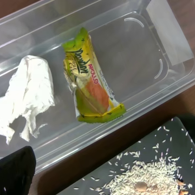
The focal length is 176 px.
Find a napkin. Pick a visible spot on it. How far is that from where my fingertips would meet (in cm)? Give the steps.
Where the fingertips would meet: at (117, 161), depth ≈ 9.5 cm
Napkin: at (22, 100), depth ≈ 21.9 cm
Forward = object depth − fingertip depth = 21.9 − 9.5 = 12.4 cm
Right of the fingertips ≈ -11.9 cm
Down from the fingertips ≈ -3.0 cm
Distance = √(forward² + right² + down²) = √(12.4² + (-11.9)² + (-3.0)²) = 17.4 cm
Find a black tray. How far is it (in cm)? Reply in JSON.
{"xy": [184, 146], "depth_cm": 27.0}
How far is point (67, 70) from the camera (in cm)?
21.2
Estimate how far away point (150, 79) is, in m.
0.271
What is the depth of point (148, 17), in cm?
27.1
